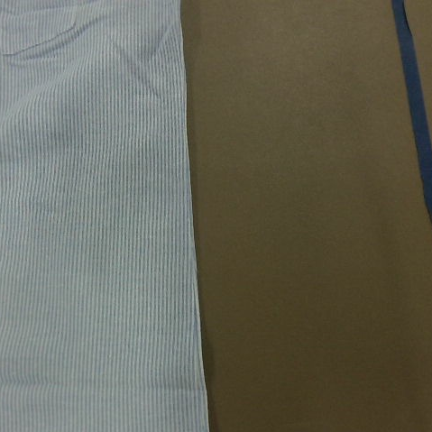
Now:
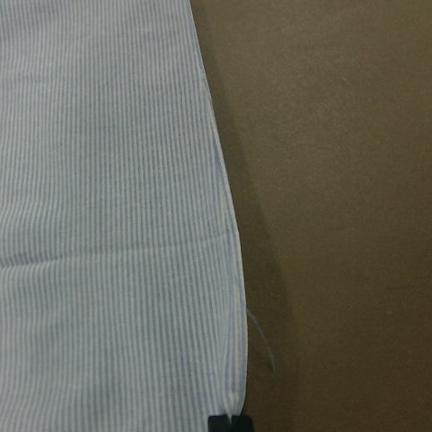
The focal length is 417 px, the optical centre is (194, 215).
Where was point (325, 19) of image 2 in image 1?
[299, 202]
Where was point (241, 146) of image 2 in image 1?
[214, 310]
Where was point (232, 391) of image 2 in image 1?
out of view
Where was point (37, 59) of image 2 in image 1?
[50, 188]
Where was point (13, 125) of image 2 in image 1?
[26, 250]
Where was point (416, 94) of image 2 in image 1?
[356, 292]
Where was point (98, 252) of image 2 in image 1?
[93, 384]
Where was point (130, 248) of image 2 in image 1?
[117, 386]
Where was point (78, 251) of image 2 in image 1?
[77, 379]
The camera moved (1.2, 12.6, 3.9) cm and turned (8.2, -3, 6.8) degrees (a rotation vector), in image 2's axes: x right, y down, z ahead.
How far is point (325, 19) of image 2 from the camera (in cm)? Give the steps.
Match in image 1: (299, 202)
Lens distortion: small
Corrected for the turn = (299, 202) rotated by (-8.2, 3, -6.8) degrees = (324, 248)
Parallax in y = 248 - 19 = 229 px
Pixels from centre = 248 - 215 = 33 px
Depth = (focal length × move down - pixels from centre × move ahead) / parallax = (417 × 12.6 - 33 × 3.9) / 229 = (5254.2 - 128.7) / 229 = 5125.5 / 229 = 22.4 cm
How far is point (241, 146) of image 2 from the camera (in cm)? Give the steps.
Match in image 1: (214, 310)
Lens distortion: small
Corrected for the turn = (214, 310) rotated by (-8.2, 3, -6.8) degrees = (253, 371)
Parallax in y = 371 - 146 = 225 px
Pixels from centre = 371 - 215 = 156 px
Depth = (focal length × move down - pixels from centre × move ahead) / parallax = (417 × 12.6 - 156 × 3.9) / 225 = (5254.2 - 608.4) / 225 = 4645.8 / 225 = 20.6 cm
